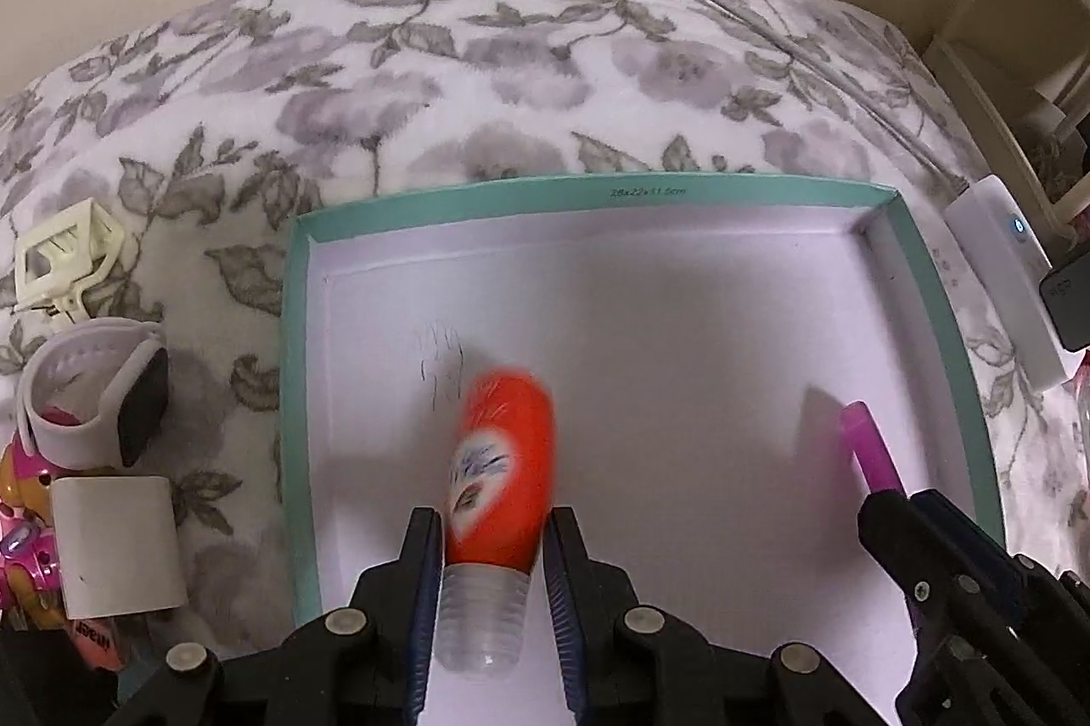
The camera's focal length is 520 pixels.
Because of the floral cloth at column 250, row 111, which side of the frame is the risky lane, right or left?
Left
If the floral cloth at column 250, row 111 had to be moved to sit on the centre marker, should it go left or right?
Right
